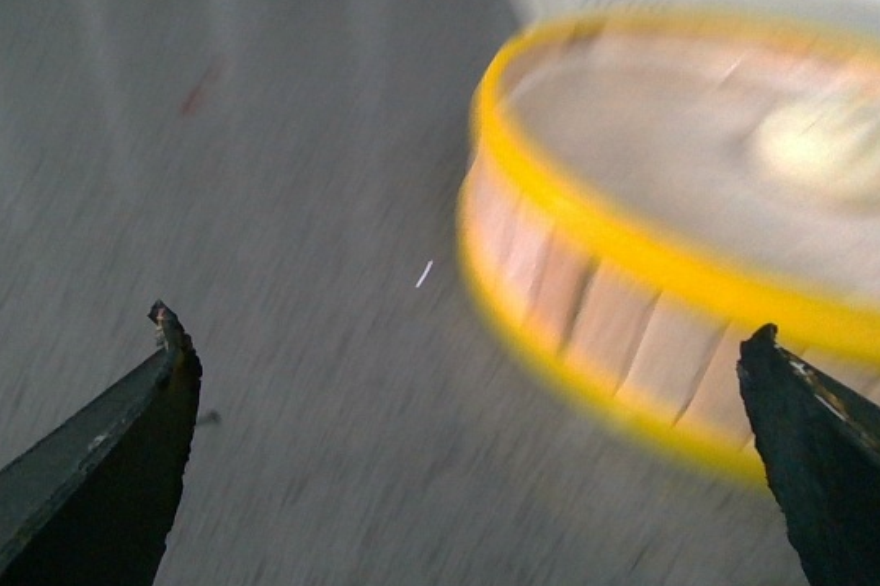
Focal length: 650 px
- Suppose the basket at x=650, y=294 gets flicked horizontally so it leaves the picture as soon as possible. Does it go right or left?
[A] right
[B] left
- A
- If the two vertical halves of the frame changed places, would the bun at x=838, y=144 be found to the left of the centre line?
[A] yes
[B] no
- A
